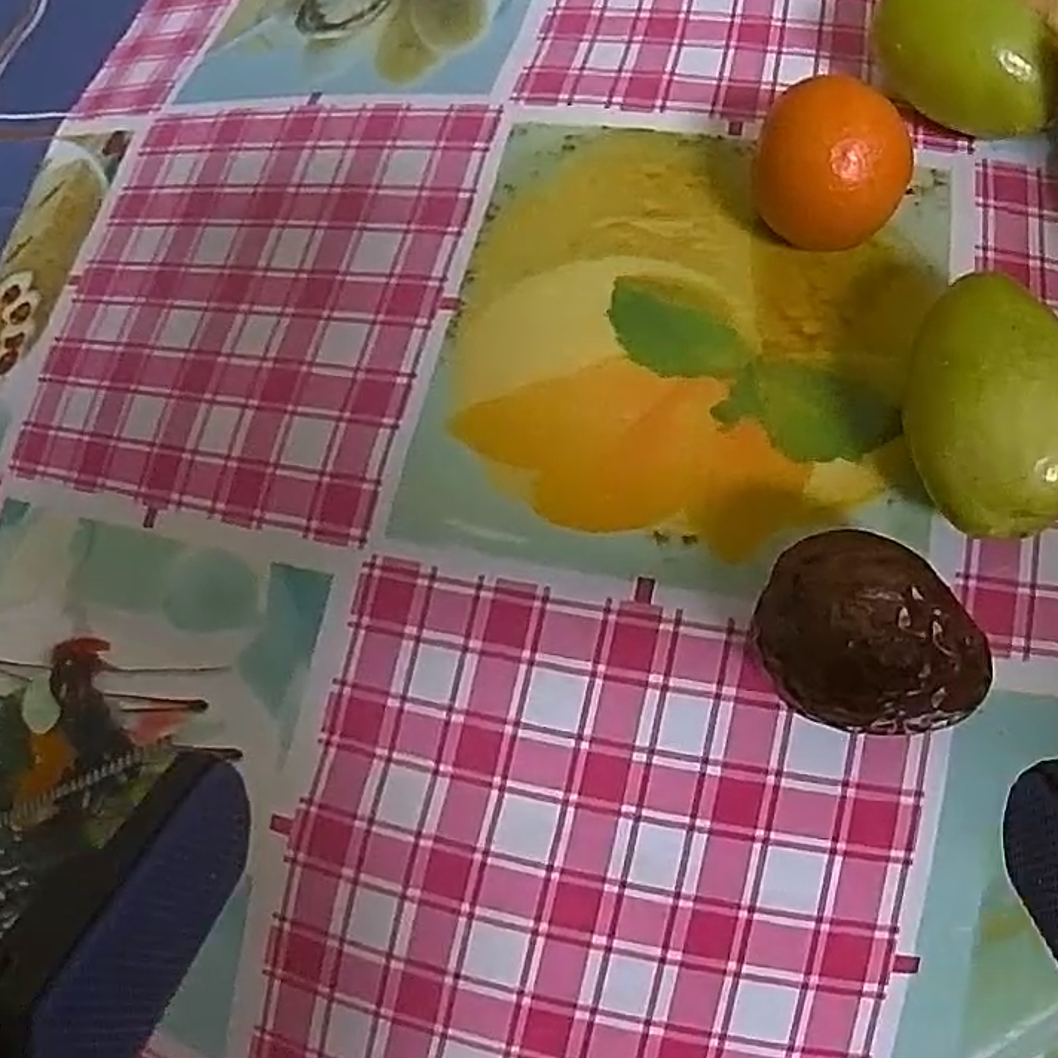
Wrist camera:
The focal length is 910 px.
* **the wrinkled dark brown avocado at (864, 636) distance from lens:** 15 centimetres
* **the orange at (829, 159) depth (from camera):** 18 centimetres
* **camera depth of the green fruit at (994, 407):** 15 centimetres
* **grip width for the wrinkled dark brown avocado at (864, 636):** 3 centimetres
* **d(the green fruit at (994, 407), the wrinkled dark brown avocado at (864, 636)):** 5 centimetres
